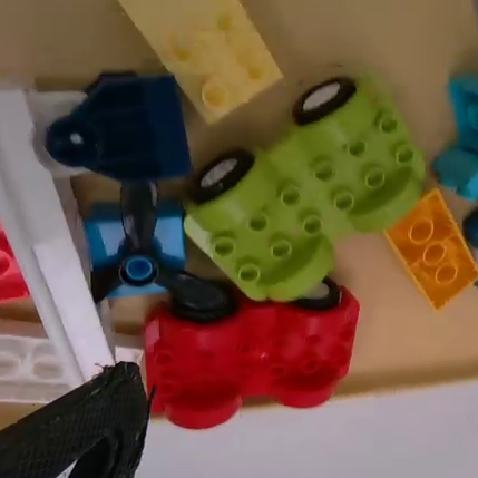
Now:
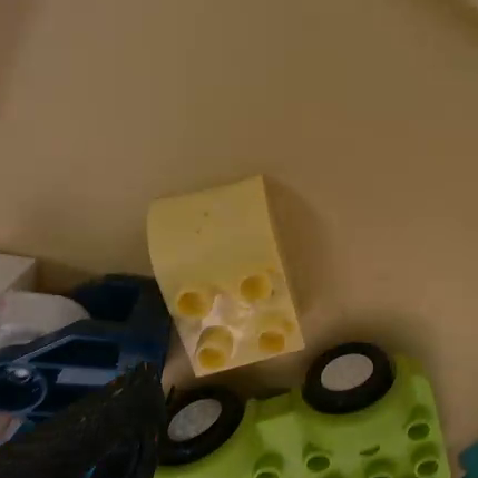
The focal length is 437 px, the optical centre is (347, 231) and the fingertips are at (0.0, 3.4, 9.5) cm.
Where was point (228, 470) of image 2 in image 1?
[260, 191]
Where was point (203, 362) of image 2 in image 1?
[210, 103]
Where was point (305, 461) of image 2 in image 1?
[314, 174]
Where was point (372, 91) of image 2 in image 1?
out of view
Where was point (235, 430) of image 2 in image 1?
[253, 165]
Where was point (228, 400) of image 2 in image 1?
[241, 156]
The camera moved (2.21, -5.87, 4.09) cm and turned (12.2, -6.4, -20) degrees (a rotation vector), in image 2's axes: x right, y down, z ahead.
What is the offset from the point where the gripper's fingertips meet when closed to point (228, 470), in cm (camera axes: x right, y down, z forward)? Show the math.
In image 1: (260, 191)
Lens distortion: small
With the camera's turn undone = (260, 191) rotated by (-12.2, 6.4, 20) degrees = (312, 264)
Shift in y = 264 - 470 = -206 px
Pixels from centre = 264 - 231 = 33 px
Depth = (focal length · move down - pixels from centre · move ahead) / shift = (437 · (-5.87) - 33 · 4.09) / (-206) = (-2565.19 - 134.97) / (-206) = -2700.16 / (-206) = 13.1 cm
Right of the camera = (x - centre x) · depth / focal length = (228 - 347) · 13.1 / 437 = -3.6 cm
Down from the camera = (y - centre y) · depth / focal length = (470 - 231) · 13.1 / 437 = 7.2 cm
From the fingertips = (right, down, depth) - fingertips = (-3.6, 7.2, 13.1) - (0.0, 3.4, 9.5) = (-3.6, 3.8, 3.6) cm
If I closed now, would that point be between the fingertips? no
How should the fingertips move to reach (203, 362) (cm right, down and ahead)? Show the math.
In image 1: (210, 103)
Lens distortion: small
With the camera's turn undone = (210, 103) rotated by (-12.2, 6.4, 20) degrees = (299, 172)
Shift in y = 172 - 362 = -190 px
Pixels from centre = 172 - 231 = -59 px
Depth = (focal length · move down - pixels from centre · move ahead) / shift = (437 · (-5.87) - (-59) · 4.09) / (-190) = (-2565.19 - (-241.31)) / (-190) = -2323.88 / (-190) = 12.2 cm
Right of the camera = (x - centre x) · depth / focal length = (203 - 347) · 12.2 / 437 = -4.0 cm
Down from the camera = (y - centre y) · depth / focal length = (362 - 231) · 12.2 / 437 = 3.7 cm
From the fingertips = (right, down, depth) - fingertips = (-4.0, 3.7, 12.2) - (0.0, 3.4, 9.5) = (-4.0, 0.3, 2.7) cm
If I closed now, would that point be between the fingertips? no
